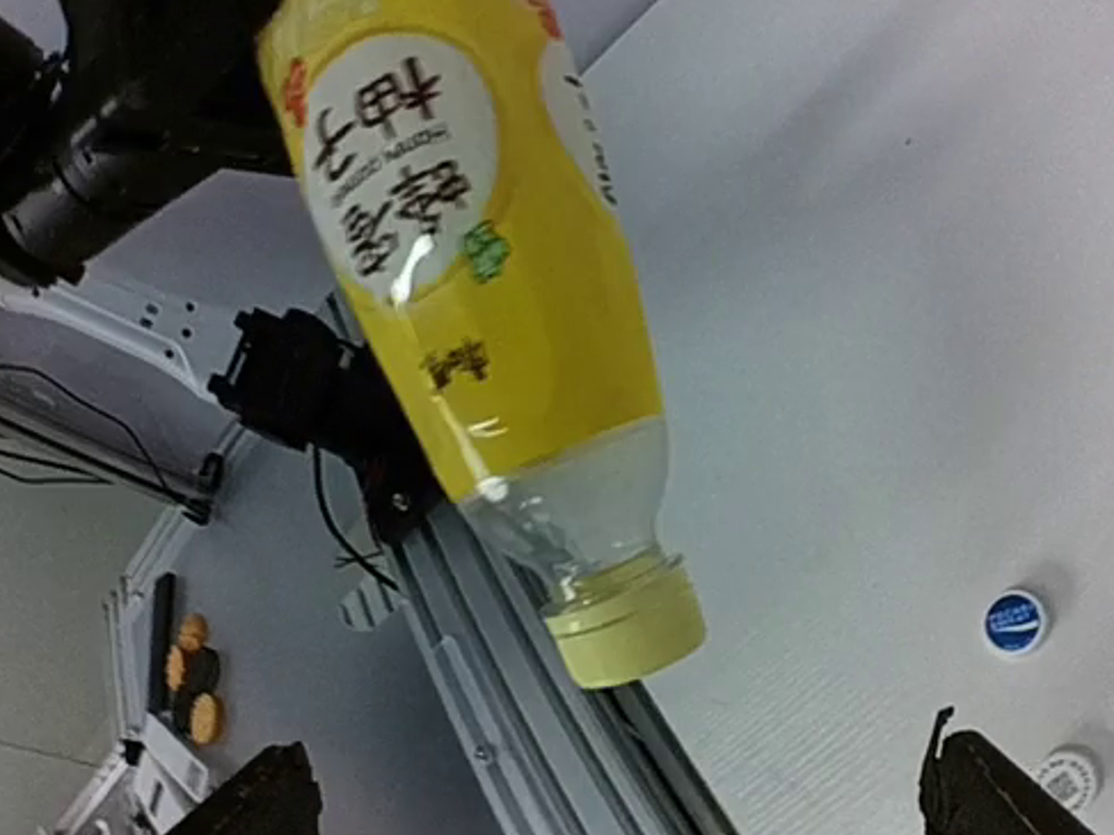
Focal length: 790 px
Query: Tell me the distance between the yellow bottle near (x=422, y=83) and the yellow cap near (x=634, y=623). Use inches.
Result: Approximately 4.3 inches.
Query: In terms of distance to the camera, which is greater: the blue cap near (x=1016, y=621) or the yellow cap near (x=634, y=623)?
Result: The farther one is the blue cap.
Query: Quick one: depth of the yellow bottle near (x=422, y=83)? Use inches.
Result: Approximately 5.3 inches.
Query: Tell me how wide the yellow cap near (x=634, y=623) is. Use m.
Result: 0.028 metres or so.
